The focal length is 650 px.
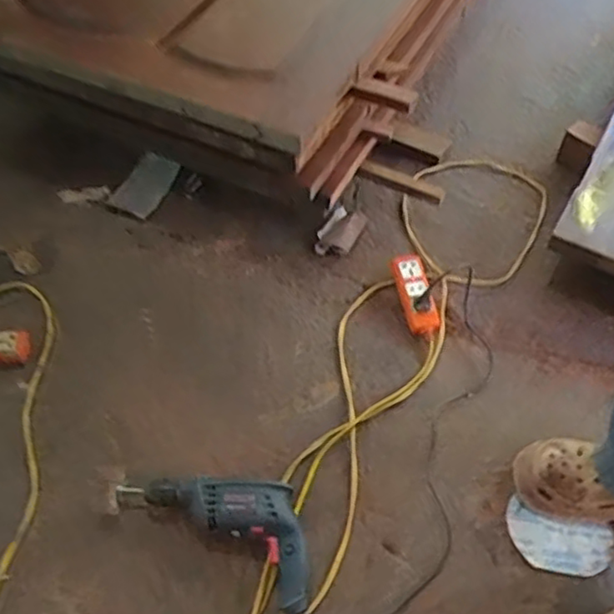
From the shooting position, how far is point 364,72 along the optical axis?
1.242 m

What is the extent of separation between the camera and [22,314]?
1.254 meters

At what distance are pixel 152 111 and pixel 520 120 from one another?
888 mm

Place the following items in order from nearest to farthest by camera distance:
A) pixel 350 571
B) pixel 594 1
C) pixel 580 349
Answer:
pixel 350 571, pixel 580 349, pixel 594 1

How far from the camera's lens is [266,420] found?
3.552 feet

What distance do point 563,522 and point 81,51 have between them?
1165 millimetres

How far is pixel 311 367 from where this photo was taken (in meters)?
1.151

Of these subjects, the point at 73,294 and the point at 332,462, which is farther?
the point at 73,294

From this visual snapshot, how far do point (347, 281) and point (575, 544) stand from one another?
1.958ft

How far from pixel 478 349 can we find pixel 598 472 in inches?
12.31

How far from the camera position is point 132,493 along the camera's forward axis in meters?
0.985

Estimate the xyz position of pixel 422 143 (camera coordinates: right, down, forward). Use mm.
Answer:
(256, -361, 1433)

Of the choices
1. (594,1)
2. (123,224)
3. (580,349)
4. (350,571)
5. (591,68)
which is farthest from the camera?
(594,1)

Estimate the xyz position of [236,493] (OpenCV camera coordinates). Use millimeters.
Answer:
(-101, 268, 932)

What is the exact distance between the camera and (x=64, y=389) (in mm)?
1092

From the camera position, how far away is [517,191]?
1417 millimetres

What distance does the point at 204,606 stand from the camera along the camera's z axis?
90.7cm

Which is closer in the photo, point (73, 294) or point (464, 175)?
point (73, 294)

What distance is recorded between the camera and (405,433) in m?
1.066

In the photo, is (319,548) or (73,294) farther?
(73,294)

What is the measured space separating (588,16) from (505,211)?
1.058 meters

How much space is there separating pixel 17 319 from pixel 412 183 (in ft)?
2.759

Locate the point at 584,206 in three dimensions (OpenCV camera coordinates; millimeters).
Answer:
(517, -187, 1207)
